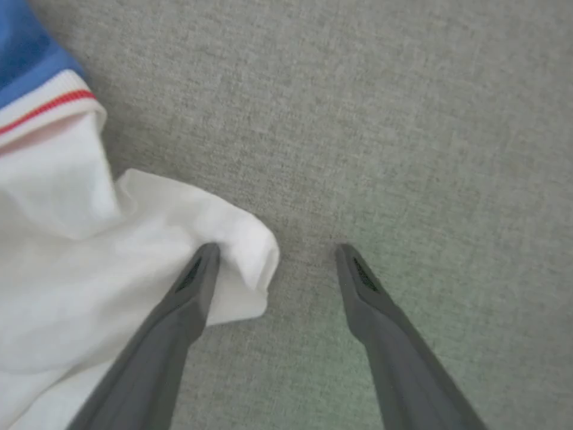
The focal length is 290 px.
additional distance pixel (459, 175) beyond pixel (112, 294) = 2.4 cm.
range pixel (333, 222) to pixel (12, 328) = 9.8 cm.
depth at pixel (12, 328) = 7.5 cm.
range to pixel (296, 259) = 10.1 cm.
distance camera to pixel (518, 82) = 10.9 cm.
